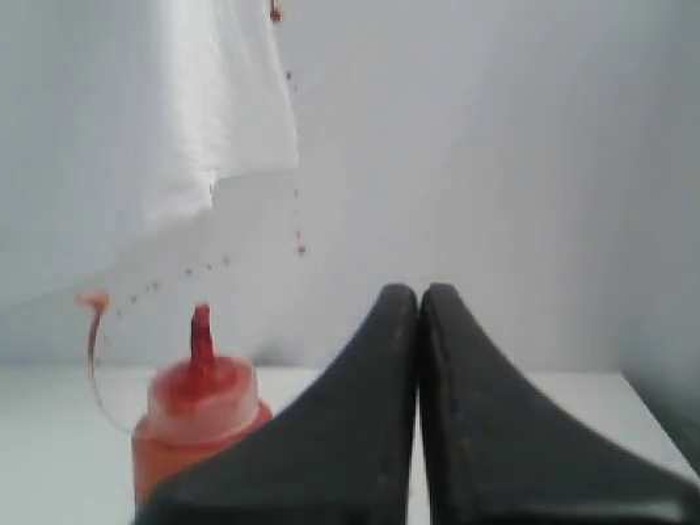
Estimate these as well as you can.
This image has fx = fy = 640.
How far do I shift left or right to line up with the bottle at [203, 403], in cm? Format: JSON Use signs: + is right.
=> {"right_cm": -9.8}
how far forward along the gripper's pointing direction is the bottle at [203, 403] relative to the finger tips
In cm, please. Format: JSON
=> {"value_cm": 15.6}
